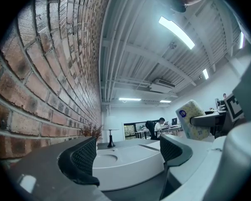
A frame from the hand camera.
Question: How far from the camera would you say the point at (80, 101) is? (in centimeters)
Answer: 54.1 centimeters

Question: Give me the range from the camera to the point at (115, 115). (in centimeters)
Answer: 402.9 centimeters

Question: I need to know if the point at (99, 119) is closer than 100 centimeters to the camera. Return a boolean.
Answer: false

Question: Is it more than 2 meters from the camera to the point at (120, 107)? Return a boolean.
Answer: true

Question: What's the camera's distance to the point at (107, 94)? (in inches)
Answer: 115.3 inches

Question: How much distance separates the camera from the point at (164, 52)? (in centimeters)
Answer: 154.1 centimeters

